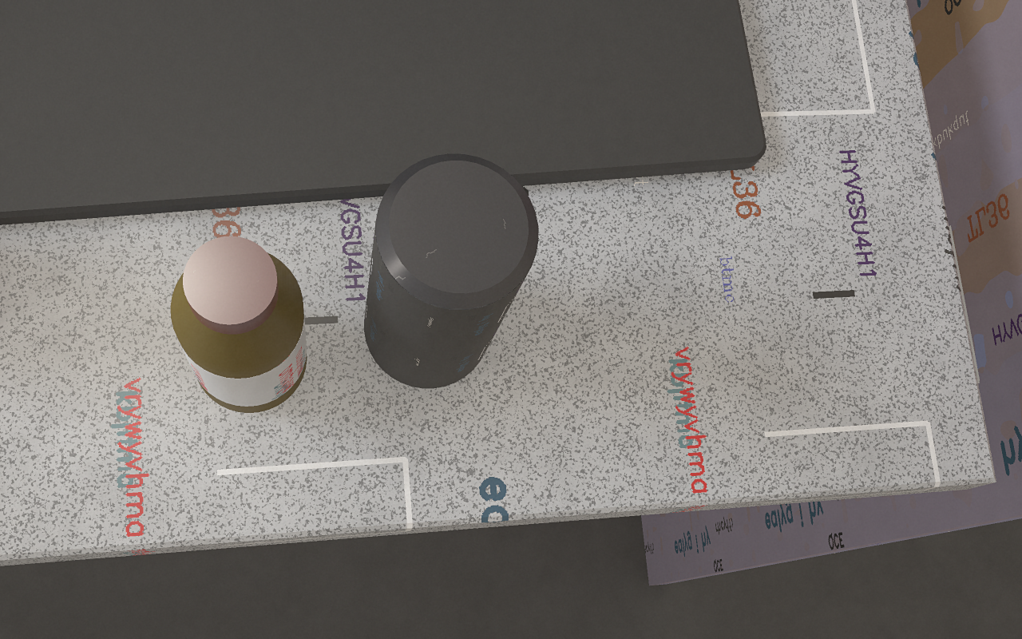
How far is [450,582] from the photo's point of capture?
1341 mm

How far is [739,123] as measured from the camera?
555 millimetres

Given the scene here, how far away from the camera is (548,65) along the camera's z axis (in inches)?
21.61

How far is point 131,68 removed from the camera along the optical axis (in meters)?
0.520

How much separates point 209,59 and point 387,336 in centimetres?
15.9

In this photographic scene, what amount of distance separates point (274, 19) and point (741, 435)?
271 millimetres

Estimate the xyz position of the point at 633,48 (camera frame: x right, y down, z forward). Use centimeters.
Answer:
(5.5, -12.3, 55.7)

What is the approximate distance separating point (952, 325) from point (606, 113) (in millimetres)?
184

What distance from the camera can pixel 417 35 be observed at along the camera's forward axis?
0.543 m

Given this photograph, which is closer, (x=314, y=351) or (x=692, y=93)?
(x=314, y=351)

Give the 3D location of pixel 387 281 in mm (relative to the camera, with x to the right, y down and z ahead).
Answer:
(-40, -12, 401)

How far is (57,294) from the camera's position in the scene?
19.83 inches

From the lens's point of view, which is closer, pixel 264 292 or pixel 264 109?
pixel 264 292

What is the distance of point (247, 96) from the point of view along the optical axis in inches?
20.66

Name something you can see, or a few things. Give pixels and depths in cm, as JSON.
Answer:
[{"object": "can", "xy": [445, 267], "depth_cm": 39.0}]

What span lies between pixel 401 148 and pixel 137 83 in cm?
11.4

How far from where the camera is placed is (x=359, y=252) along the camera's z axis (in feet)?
1.728

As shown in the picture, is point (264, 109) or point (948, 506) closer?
point (264, 109)
